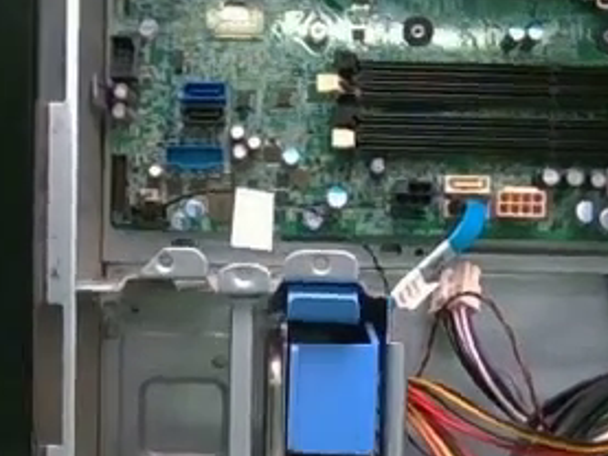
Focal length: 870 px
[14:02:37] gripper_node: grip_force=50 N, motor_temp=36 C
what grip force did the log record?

50 N

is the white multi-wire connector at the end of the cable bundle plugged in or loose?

it looks loose, lying unplugged below the board.

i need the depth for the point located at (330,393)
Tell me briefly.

I'd say 20.2 cm.

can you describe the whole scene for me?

a grey metal computer chassis is seen from above with its insides exposed. a green board with black memory slots and small connectors fills the top, while a bright blue plastic piece sits in the lower middle. a bundle of colourful wires runs along the lower right, and a blue cable with a white label hangs off the board.

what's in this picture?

it's the inside of an open computer case, with a green circuit board at the top and a blue plastic part and some cables below it.

